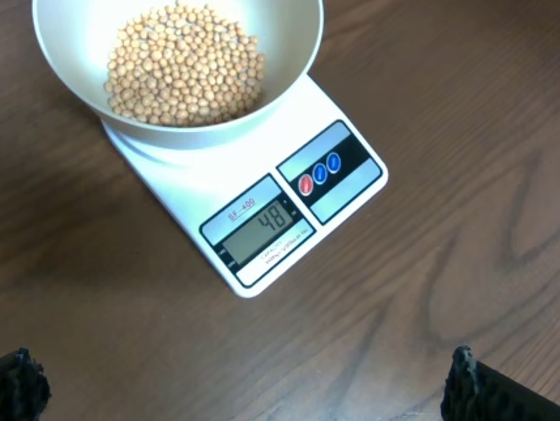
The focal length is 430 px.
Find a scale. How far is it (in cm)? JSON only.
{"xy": [259, 194], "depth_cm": 30.4}
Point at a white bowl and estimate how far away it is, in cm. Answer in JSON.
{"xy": [78, 21], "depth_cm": 27.0}
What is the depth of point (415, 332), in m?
0.308
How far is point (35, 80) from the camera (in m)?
0.329
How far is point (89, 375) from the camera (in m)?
0.277
